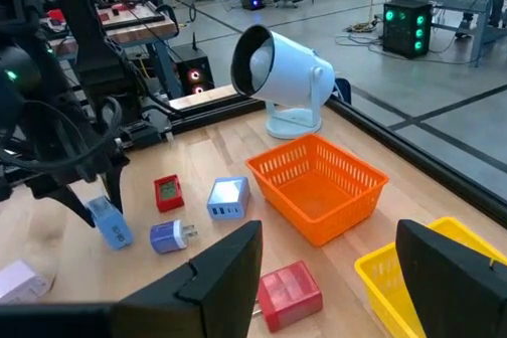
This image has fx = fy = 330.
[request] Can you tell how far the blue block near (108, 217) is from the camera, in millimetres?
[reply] 371 millimetres
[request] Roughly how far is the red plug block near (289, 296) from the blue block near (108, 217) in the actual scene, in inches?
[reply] 9.1 inches
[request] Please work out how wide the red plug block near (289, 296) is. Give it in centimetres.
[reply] 5.4 centimetres
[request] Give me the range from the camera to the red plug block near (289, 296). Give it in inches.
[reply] 11.7 inches
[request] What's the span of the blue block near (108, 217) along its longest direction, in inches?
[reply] 2.6 inches
